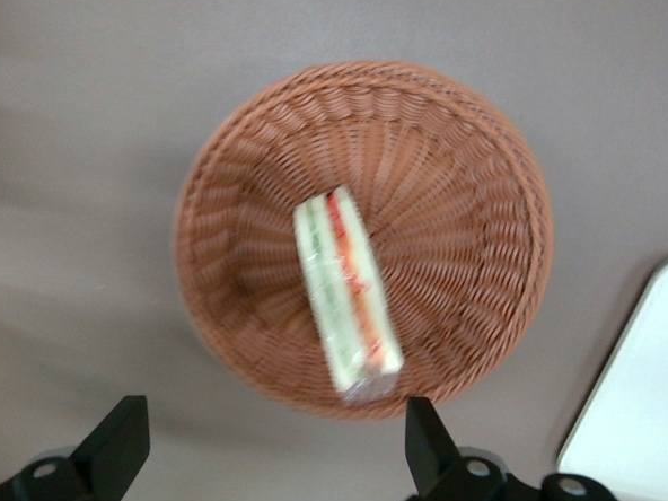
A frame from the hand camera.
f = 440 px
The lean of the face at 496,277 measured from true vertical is 28°.
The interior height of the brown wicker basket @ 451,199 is 2 inches.
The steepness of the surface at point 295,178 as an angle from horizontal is 3°.
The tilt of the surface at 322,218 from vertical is 44°.
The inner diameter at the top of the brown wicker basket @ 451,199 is 11 inches.
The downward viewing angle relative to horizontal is 73°.
